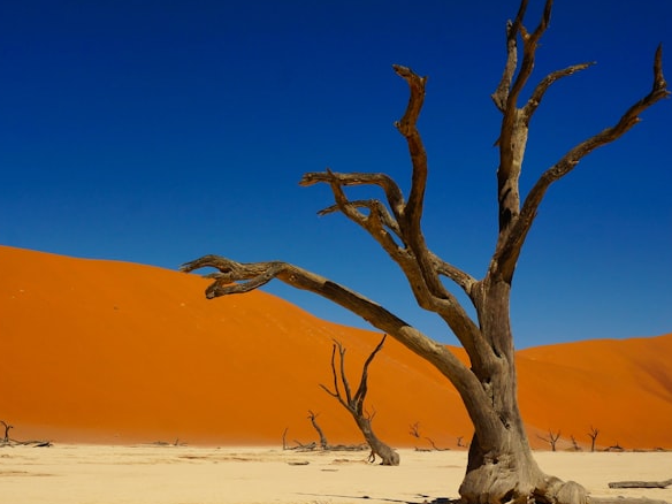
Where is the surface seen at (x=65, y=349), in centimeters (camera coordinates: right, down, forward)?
(-1471, 529, 4020)

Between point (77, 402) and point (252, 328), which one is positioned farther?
point (252, 328)

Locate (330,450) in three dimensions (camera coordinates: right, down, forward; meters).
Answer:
(-0.21, 7.16, 27.49)

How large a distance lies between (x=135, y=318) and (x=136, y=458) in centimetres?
2721

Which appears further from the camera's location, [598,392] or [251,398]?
[598,392]

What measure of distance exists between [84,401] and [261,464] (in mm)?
19499

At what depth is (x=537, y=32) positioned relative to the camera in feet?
27.2

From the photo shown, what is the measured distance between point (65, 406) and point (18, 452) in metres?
14.8

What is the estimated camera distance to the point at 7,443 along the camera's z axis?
24.5 metres

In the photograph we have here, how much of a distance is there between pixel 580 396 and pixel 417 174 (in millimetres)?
58899

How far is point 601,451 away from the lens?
37505 mm

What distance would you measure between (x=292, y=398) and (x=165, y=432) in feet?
30.2

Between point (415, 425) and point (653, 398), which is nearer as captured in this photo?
point (415, 425)

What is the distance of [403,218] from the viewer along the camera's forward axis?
8077 millimetres

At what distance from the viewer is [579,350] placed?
249 ft

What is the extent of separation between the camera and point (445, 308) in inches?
315

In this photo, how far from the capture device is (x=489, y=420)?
25.8 ft

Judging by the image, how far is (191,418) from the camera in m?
36.8

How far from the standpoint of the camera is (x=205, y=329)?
1891 inches

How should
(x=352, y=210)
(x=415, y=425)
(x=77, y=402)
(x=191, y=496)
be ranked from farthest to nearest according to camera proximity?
(x=415, y=425)
(x=77, y=402)
(x=191, y=496)
(x=352, y=210)

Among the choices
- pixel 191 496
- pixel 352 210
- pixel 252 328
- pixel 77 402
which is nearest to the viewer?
pixel 352 210

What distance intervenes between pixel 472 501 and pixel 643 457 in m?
23.3

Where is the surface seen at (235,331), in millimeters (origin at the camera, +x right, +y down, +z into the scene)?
(-6594, 5234, 49331)
